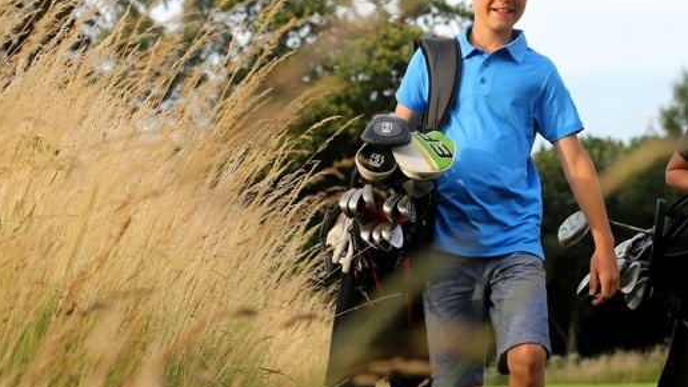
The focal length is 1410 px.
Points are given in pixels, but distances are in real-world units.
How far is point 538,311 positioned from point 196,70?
62.7 inches

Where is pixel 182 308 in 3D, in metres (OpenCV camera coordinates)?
(-0.57, 0.41, 5.00)

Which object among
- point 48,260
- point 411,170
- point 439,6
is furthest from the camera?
point 439,6

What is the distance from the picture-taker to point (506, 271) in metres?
5.39

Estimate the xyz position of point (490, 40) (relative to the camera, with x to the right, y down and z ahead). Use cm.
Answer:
(59, -61, 564)

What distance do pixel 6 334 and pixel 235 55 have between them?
181 centimetres

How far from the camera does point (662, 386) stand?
6.51 m

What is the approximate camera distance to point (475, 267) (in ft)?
17.9

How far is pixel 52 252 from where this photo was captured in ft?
13.4

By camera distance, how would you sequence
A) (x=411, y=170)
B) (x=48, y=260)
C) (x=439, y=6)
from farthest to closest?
1. (x=439, y=6)
2. (x=411, y=170)
3. (x=48, y=260)

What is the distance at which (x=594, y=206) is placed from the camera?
5424mm

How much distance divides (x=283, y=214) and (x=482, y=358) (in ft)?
5.61

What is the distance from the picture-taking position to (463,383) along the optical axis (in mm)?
5414

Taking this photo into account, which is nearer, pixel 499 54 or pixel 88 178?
pixel 88 178

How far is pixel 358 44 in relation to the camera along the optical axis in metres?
5.04

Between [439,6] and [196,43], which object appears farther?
[439,6]

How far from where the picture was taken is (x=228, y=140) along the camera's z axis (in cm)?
531

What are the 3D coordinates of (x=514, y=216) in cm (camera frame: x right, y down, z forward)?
(66, 9, 541)

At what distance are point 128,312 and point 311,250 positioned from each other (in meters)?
3.43

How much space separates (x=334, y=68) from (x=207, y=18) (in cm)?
71

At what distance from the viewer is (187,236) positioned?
5085 millimetres

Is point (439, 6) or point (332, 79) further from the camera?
point (439, 6)

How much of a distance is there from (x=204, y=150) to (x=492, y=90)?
207 centimetres
